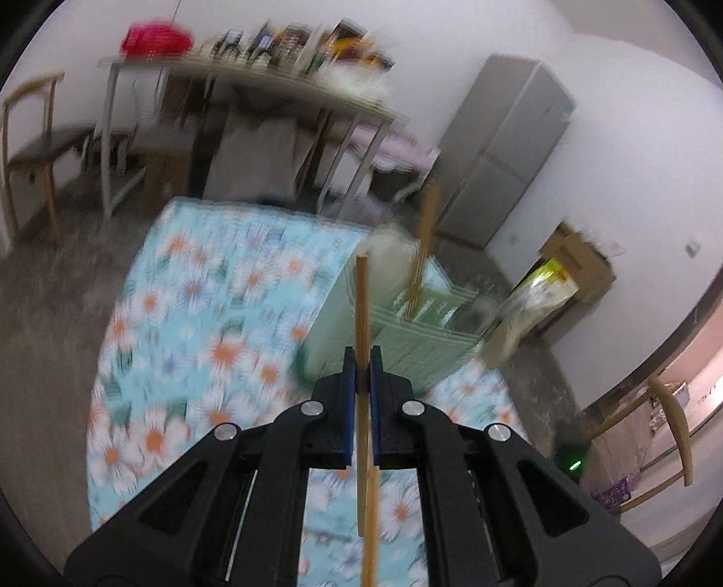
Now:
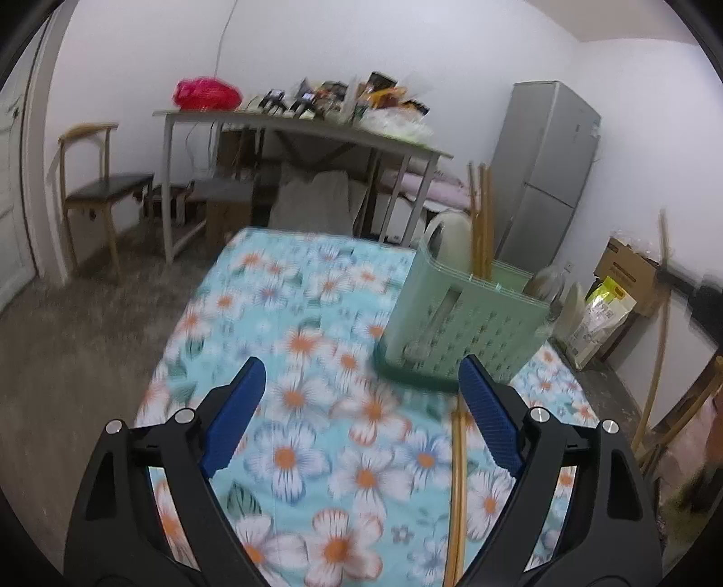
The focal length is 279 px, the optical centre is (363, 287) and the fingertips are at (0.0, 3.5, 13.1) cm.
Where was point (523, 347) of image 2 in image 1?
[449, 366]
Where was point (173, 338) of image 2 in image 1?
[104, 348]
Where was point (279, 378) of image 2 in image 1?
[204, 395]
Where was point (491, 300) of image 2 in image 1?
[415, 337]
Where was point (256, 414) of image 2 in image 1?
[185, 439]
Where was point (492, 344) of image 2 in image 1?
[416, 364]
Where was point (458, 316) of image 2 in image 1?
[380, 345]
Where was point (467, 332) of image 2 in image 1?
[391, 355]
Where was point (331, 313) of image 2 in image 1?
[254, 314]
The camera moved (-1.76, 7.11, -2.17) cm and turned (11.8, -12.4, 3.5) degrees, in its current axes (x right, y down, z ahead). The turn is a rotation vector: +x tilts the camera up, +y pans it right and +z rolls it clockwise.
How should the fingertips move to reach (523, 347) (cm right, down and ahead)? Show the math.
Same point in image 1: (449, 366)
Lens distortion: large, but it has little effect on this depth
Corrected for the turn = (449, 366) rotated by (-11.8, 12.4, -3.5) degrees = (541, 437)
Disparity in y = 437 - 347 = 90 px
Pixels from centre = 437 - 287 = 150 px
Depth = (focal length · move down - pixels from centre · move ahead) / disparity = (279 · 7.11 - 150 · (-2.17)) / 90 = (1983.69 - (-325.5)) / 90 = 2309.19 / 90 = 25.7 cm
Right of the camera ≈ 17.2 cm
Down from the camera ≈ 6.4 cm
Offset = (right, down, depth) - fingertips = (17.2, 6.4, 25.7) - (0.0, 3.5, 13.1) = (17.2, 2.9, 12.6) cm
Between the fingers? no
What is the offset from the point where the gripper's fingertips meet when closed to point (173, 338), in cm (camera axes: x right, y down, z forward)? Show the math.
Same point in image 1: (104, 348)
Lens distortion: too large to triangulate
Depth ≈ 25.3 cm
Right of the camera ≈ -21.1 cm
Down from the camera ≈ 5.7 cm
Offset = (right, down, depth) - fingertips = (-21.1, 5.7, 25.3) - (0.0, 3.5, 13.1) = (-21.1, 2.2, 12.2) cm
Between the fingers? no
